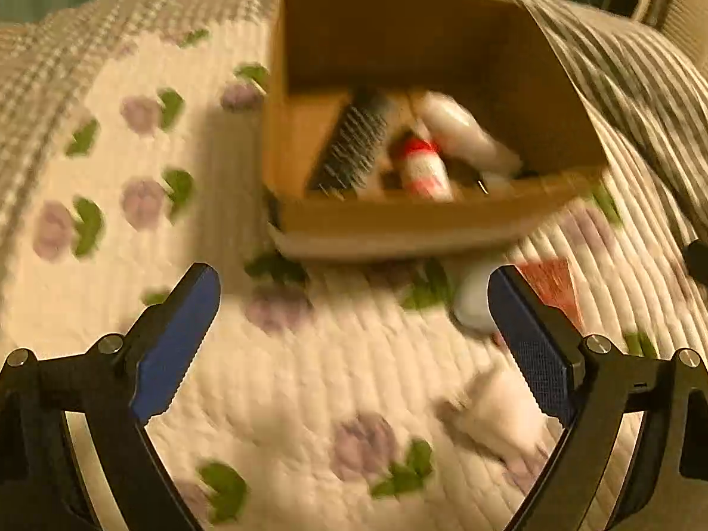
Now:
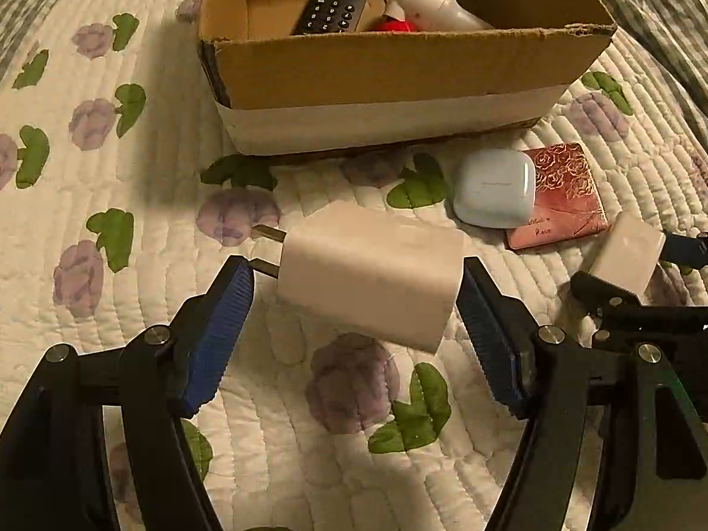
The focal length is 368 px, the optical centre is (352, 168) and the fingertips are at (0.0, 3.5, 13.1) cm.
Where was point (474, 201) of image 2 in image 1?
[472, 310]
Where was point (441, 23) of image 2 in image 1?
[461, 144]
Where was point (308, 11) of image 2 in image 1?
[343, 118]
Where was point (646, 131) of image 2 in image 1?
[632, 243]
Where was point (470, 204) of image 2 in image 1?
[468, 311]
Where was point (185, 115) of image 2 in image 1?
[229, 207]
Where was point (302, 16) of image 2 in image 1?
[338, 123]
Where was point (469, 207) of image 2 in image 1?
[466, 314]
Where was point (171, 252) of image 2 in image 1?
[223, 338]
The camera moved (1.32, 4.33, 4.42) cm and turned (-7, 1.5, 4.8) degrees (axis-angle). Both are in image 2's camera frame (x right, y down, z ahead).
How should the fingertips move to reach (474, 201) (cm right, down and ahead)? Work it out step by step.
Same point in image 1: (472, 310)
Lens distortion: too large to triangulate
Estimated depth ~ 20.2 cm
Right of the camera ~ 7.0 cm
Down from the camera ~ 1.9 cm
Offset = (right, down, depth) - fingertips = (7.0, 1.9, 20.2) - (0.0, 3.5, 13.1) = (7.0, -1.6, 7.1) cm
Would closing now pinch that exact spot? no
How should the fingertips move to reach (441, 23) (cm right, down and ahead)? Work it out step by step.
Same point in image 1: (461, 144)
Lens distortion: too large to triangulate
Estimated depth ~ 24.8 cm
Right of the camera ~ 6.5 cm
Down from the camera ~ -10.5 cm
Offset = (right, down, depth) - fingertips = (6.5, -10.5, 24.8) - (0.0, 3.5, 13.1) = (6.5, -14.0, 11.7) cm
Would closing now pinch that exact spot? no
